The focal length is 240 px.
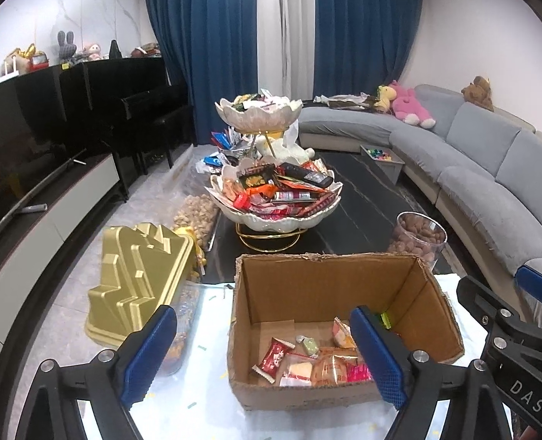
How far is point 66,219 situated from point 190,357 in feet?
3.779

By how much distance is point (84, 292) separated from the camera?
0.847 metres

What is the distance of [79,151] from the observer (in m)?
1.218

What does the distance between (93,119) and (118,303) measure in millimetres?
1649

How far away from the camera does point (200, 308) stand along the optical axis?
0.372 m

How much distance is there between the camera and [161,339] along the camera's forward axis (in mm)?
86

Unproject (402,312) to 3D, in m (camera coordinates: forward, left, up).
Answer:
(0.289, -0.194, -0.130)

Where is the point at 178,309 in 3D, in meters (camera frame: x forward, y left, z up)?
(0.295, 0.129, -0.123)

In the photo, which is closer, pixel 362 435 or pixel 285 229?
pixel 362 435

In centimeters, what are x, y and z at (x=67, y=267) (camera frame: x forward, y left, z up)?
(92.2, 111.1, -22.5)

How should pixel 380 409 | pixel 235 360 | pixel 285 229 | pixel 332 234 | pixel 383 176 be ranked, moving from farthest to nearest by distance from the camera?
pixel 383 176 → pixel 332 234 → pixel 285 229 → pixel 380 409 → pixel 235 360

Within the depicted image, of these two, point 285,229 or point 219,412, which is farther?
point 285,229

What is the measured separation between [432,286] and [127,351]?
0.302 m

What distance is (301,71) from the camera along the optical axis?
2.154 m

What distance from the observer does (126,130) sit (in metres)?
1.420

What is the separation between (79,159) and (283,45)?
2074mm

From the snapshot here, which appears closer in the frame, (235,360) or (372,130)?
(235,360)

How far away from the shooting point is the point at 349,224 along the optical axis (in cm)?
57.4

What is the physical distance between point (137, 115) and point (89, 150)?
17.36 inches

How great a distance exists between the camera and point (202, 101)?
2.218 m

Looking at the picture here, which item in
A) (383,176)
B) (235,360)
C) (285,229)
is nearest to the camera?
(235,360)

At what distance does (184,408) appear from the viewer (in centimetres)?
23.0

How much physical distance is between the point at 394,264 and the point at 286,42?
245.4 cm
